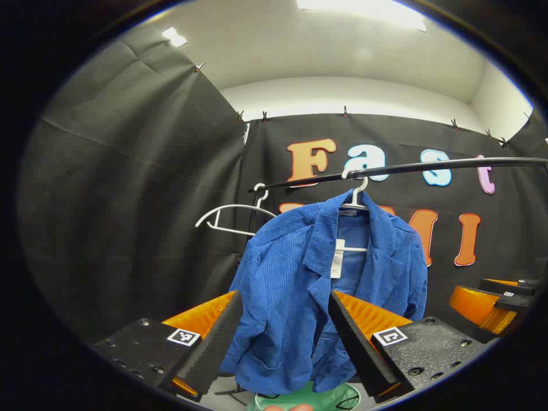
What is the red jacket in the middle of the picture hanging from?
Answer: The jacket is blue, not red; it hangs from a white hanger
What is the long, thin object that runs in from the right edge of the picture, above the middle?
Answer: It is a black rail for hanging clothes.
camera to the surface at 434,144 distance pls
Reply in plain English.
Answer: Maybe 0.654 m.
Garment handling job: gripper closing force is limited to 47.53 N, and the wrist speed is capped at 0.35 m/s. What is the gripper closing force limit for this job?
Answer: 47.53 N
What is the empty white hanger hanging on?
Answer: The black rail
